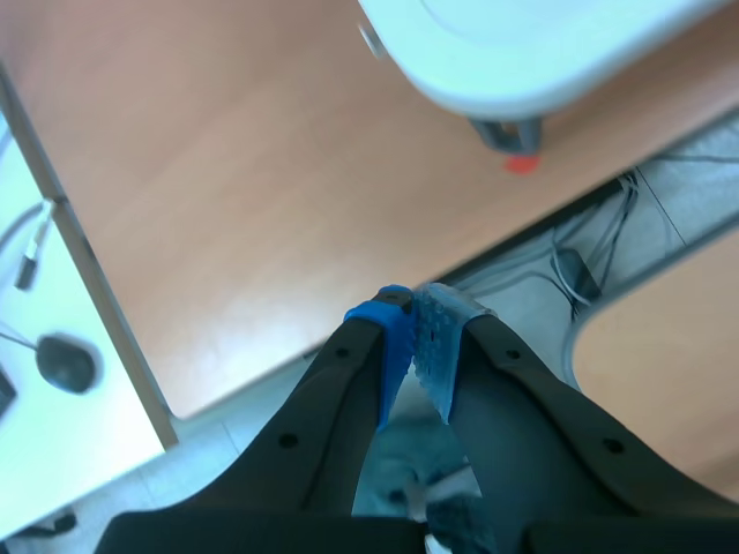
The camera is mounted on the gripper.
Pick the farther one: the surface at (457, 221) or the surface at (86, 224).
Answer: The surface at (86, 224)
I want to know how far the surface at (575, 87) is from the camera.
Answer: 17.1 cm
Which sits further from the lens, the surface at (409, 97) or the surface at (249, 292)?
Answer: The surface at (249, 292)
how far apart the surface at (236, 244) and the surface at (575, 87)
Answer: 39.1 cm
Please report the distance between the lens and the surface at (312, 173).
Answer: 45.2 cm
What is the depth value of the surface at (236, 244)?
Answer: 49.0 cm
distance the surface at (86, 224) and the surface at (457, 221)
Answer: 47.0 cm
I need the actual distance from the surface at (312, 173) to the surface at (249, 292), not the on-screen one.
Answer: 14.4 cm
